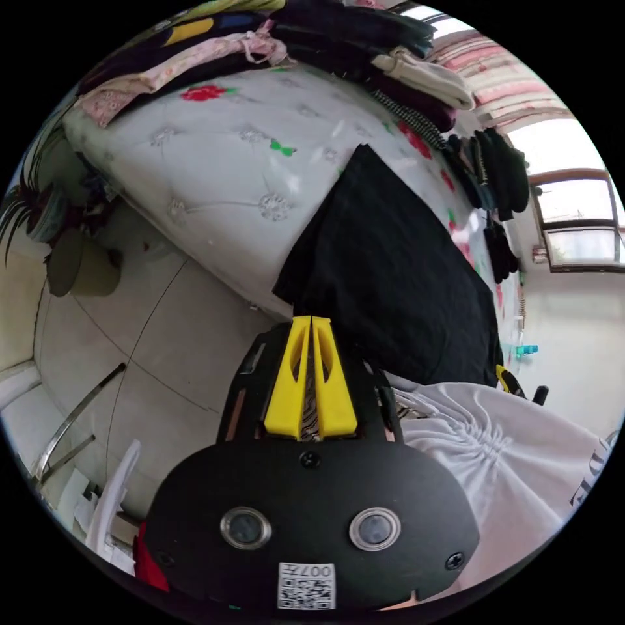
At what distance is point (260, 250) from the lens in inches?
7.07

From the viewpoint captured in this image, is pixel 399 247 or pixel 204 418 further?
pixel 204 418

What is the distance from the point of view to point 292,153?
0.593 feet

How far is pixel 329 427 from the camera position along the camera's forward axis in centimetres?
6.1

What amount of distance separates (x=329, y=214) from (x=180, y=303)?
0.945 metres

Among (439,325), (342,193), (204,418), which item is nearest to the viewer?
(342,193)

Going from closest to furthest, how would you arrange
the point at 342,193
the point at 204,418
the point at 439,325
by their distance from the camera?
the point at 342,193
the point at 439,325
the point at 204,418

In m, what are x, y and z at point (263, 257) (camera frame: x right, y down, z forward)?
(-0.053, -0.063, 0.182)

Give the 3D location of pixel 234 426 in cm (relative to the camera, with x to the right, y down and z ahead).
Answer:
(-3.0, 4.1, 5.9)

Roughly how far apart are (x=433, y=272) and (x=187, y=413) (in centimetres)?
122.7

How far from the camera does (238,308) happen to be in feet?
3.059

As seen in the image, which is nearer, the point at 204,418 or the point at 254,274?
the point at 254,274

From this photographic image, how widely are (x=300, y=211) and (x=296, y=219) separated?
1.3 cm

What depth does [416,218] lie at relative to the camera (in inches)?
10.61

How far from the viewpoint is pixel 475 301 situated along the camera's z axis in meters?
0.369

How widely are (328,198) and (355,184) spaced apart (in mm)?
58

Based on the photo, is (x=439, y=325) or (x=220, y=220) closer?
(x=220, y=220)

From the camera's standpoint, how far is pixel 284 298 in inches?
8.24

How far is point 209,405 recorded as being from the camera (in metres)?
0.854

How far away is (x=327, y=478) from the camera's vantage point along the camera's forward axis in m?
0.041

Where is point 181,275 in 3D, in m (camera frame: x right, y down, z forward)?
(-0.704, -0.222, 0.811)

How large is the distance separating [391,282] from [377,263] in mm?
36

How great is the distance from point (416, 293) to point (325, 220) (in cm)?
18.4
